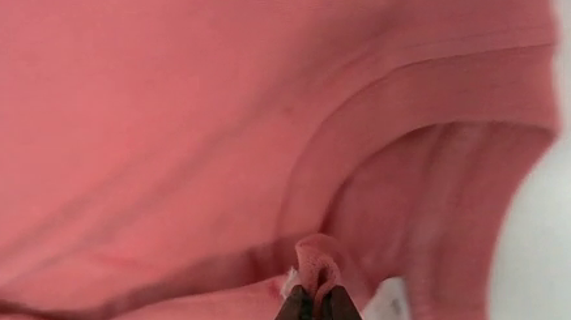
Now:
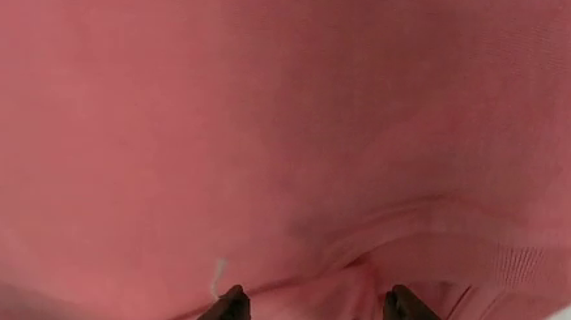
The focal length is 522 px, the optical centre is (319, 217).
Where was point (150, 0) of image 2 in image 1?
[197, 76]
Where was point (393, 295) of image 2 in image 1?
on the gripper
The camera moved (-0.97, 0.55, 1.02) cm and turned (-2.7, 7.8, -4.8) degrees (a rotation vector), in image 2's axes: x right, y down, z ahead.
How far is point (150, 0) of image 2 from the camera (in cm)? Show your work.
In image 1: (197, 76)
Lens distortion: small
With the camera's turn undone = (197, 76) rotated by (2.7, -7.8, 4.8) degrees = (131, 29)
Parallax in y = 29 - 0 = 29 px
Pixels from centre = 29 - 217 = -188 px
Depth = (focal length * move down - pixels from centre * move ahead) / parallax = (522 * 0.55 - (-188) * 1.02) / 29 = (287.1 - (-191.76)) / 29 = 478.86 / 29 = 16.5 cm
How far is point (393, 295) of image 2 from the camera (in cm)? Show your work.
In image 1: it moves with the camera, so can't triangulate
Depth ≈ 13.4 cm
